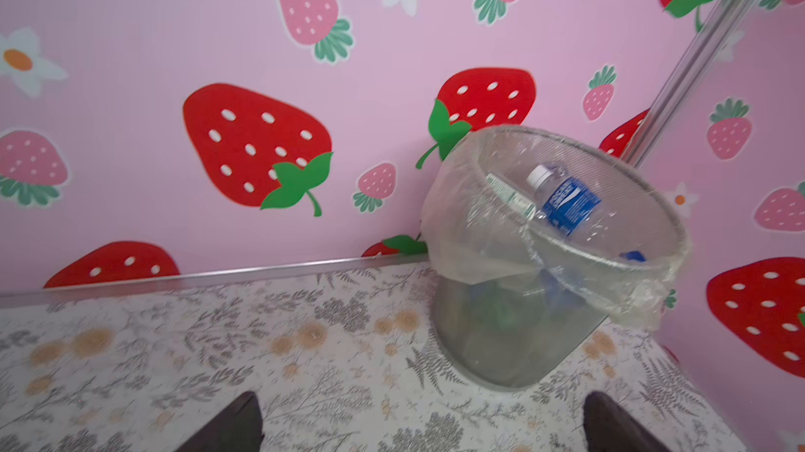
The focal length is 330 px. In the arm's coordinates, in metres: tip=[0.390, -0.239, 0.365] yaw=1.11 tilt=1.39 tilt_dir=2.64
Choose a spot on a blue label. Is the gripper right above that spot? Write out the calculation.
Blue label: pixel (568, 205)
Where the gripper would land: below the image
Offset right in the image ≈ 0.208 m
Offset up in the image ≈ 0.300 m
Image right, in the arm's axes = (cos(yaw), sin(yaw)) = (cos(1.11), sin(1.11)) = (0.445, 0.896)
Image up, in the arm's axes = (-sin(yaw), cos(yaw)) = (-0.896, 0.445)
Move = offset right × image right + offset up × image up = 0.208 × (0.445, 0.896) + 0.300 × (-0.896, 0.445) = (-0.176, 0.320) m
Goal = tip + move = (0.390, -0.239) + (-0.176, 0.320) = (0.214, 0.081) m
Distance to move = √((-0.176)² + 0.320²) = 0.365 m
Lined up (within 0.02 m)? 0.365 ≥ 0.02, so no
